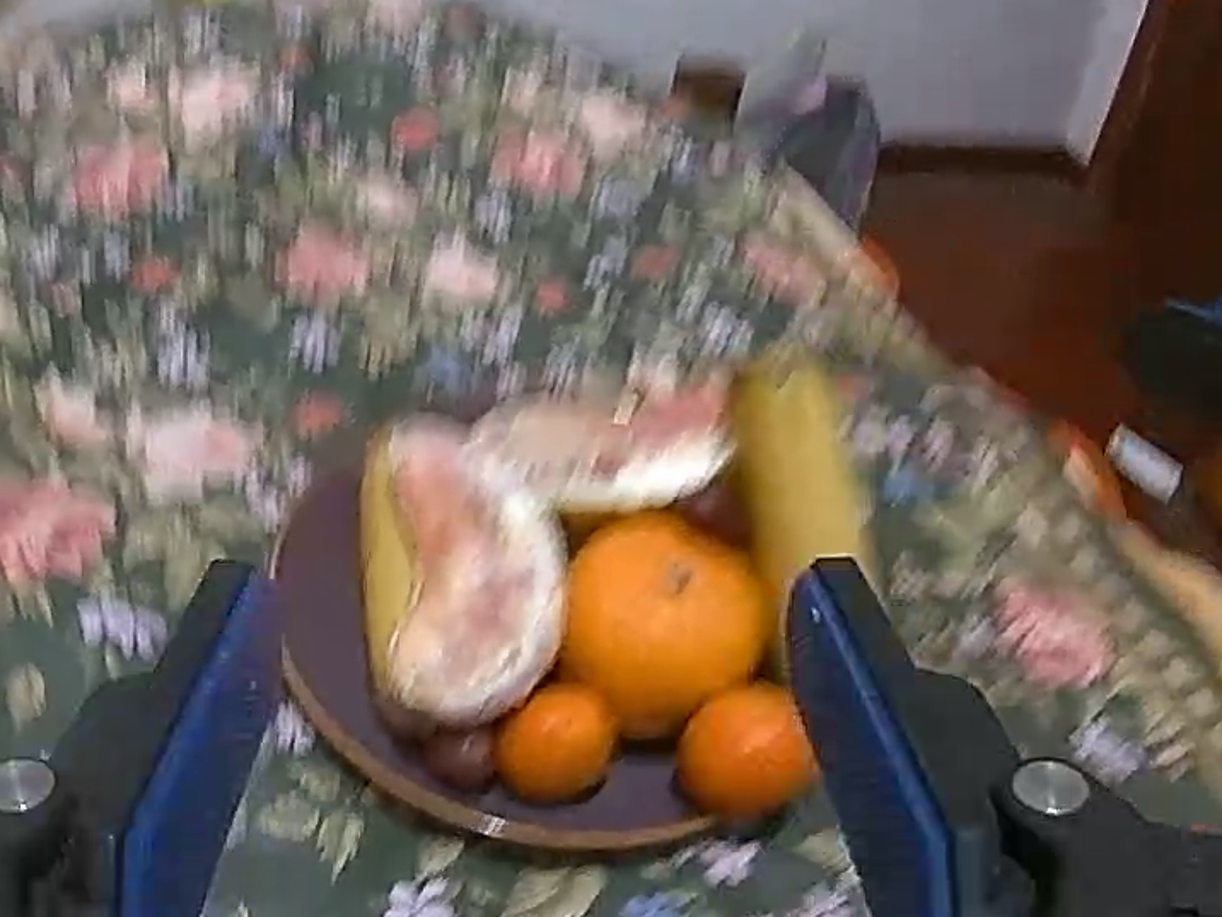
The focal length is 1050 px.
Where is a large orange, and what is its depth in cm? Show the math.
Pixel: (664, 603)
Endpoints: (584, 541), (725, 686)
Span in pixels = sqrt((725 - 584)^2 + (686 - 541)^2) = 202 px
True span ≈ 6.0 cm
Distance from the camera = focal length * true span / span in pixels = 1050 * 6.0 / 202 = 31.2 cm
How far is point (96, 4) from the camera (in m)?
1.35
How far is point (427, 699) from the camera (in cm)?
26.2
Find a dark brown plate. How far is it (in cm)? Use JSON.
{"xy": [635, 811], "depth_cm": 27.6}
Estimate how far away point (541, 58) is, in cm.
72.4
